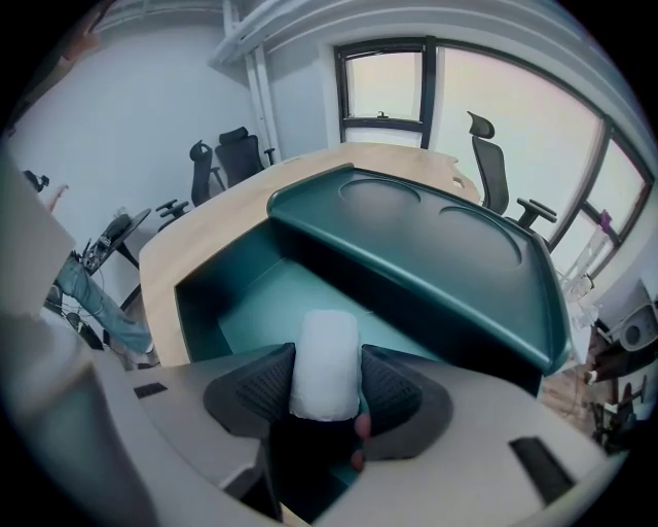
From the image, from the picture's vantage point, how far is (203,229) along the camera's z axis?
0.924 feet

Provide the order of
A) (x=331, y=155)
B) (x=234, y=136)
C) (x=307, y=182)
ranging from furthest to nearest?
(x=234, y=136)
(x=331, y=155)
(x=307, y=182)

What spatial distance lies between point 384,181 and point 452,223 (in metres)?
0.089

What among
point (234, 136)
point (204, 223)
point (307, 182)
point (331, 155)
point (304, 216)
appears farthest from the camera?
point (234, 136)

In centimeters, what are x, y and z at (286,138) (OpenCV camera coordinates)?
(-55.6, -160.8, 161.2)

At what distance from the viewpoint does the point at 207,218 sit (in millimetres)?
315

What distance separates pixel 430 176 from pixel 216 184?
205.3cm

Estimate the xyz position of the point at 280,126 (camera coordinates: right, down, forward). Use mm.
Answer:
(-624, -1735, 1503)

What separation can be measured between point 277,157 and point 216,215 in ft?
6.193

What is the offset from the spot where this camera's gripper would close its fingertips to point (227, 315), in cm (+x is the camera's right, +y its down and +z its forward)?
(-10.2, 0.2, 3.7)

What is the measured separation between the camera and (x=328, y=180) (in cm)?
16.5

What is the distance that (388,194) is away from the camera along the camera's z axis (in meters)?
0.138

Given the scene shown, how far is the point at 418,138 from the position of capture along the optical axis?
45.15 inches

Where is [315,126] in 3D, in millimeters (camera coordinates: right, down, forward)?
(-161, -1507, 1347)

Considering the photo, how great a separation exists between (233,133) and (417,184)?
2.116 m

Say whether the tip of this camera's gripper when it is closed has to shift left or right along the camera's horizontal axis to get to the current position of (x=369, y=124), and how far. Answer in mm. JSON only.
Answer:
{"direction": "right", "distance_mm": 429}

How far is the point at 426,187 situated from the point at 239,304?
240 millimetres

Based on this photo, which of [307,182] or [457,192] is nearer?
[307,182]

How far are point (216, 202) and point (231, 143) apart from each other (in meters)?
1.633

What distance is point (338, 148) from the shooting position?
29.81 inches

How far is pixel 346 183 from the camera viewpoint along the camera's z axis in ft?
0.516

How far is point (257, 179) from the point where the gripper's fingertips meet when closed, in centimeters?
56.4

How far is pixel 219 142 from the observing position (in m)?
1.241

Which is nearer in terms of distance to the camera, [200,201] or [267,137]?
[200,201]

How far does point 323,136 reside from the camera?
139.4cm

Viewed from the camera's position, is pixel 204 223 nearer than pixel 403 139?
Yes
